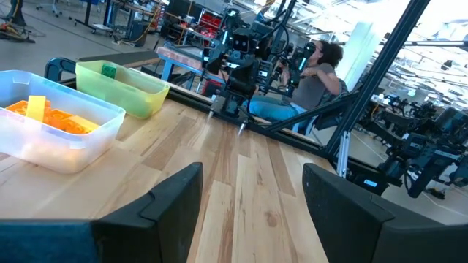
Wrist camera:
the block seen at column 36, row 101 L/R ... left
